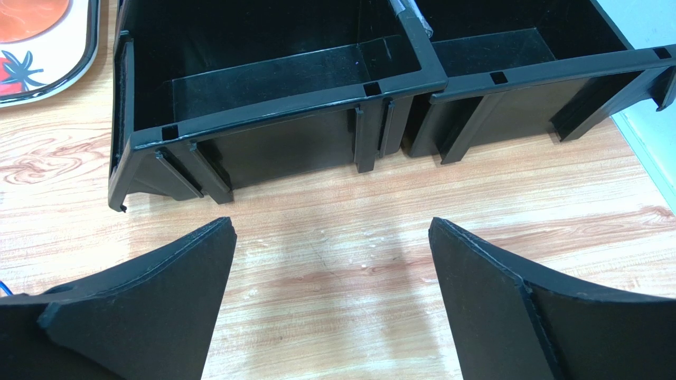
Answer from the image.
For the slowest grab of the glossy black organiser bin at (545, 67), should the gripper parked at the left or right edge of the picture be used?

Left

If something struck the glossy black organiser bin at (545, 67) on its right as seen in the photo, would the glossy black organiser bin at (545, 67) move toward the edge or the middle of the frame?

The middle

